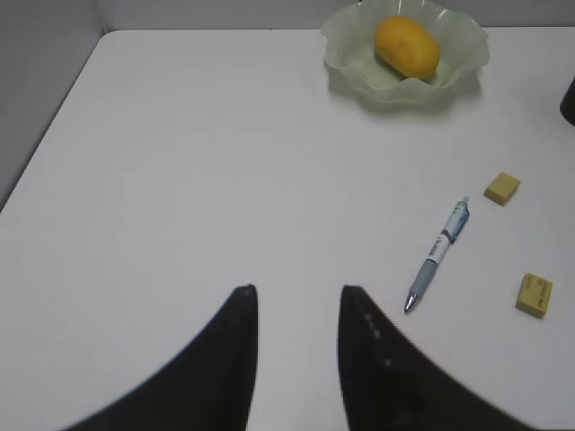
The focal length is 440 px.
The approach depth from the fingertips to the pen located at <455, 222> is about 11.5 inches.
Measured from the camera, the eraser located at <535, 289> is 14.9 inches away.
With respect to the fingers, the eraser located at <535, 289> is located on the right.
